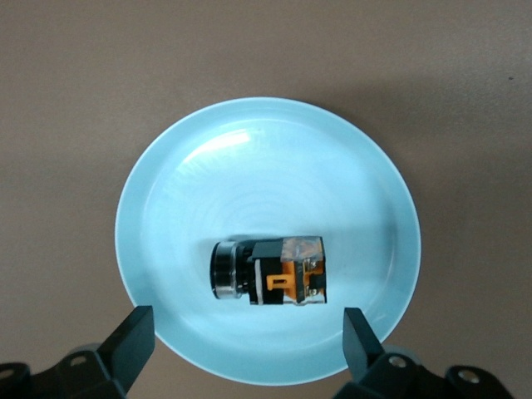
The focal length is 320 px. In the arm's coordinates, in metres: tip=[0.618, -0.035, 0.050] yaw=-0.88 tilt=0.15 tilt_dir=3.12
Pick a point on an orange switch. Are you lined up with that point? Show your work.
Orange switch: at (270, 269)
Going straight down, the gripper lands at: (253, 308)
Gap right in the image ≈ 0.011 m
Gap up in the image ≈ 0.022 m
Image right, in the arm's axes = (cos(yaw), sin(yaw)) = (cos(-0.88), sin(-0.88)) = (0.637, -0.771)
Image up, in the arm's axes = (-sin(yaw), cos(yaw)) = (0.771, 0.637)
Move = gap right × image right + gap up × image up = 0.011 × (0.637, -0.771) + 0.022 × (0.771, 0.637) = (0.024, 0.006) m
Target = tip + move = (0.618, -0.035) + (0.024, 0.006) = (0.642, -0.029) m
Length of the move = √(0.024² + 0.006²) = 0.025 m
Lined up (within 0.02 m)? 0.025 ≥ 0.02, so no
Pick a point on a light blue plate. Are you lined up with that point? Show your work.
Light blue plate: at (266, 166)
Going straight down, the gripper lands at: (253, 308)
Gap right in the image ≈ 0.007 m
Gap up in the image ≈ 0.076 m
Image right, in the arm's axes = (cos(yaw), sin(yaw)) = (cos(-0.88), sin(-0.88)) = (0.637, -0.771)
Image up, in the arm's axes = (-sin(yaw), cos(yaw)) = (0.771, 0.637)
Move = gap right × image right + gap up × image up = 0.007 × (0.637, -0.771) + 0.076 × (0.771, 0.637) = (0.063, 0.043) m
Target = tip + move = (0.618, -0.035) + (0.063, 0.043) = (0.681, 0.008) m
Length of the move = √(0.063² + 0.043²) = 0.076 m
Lined up (within 0.02 m)? 0.076 ≥ 0.02, so no
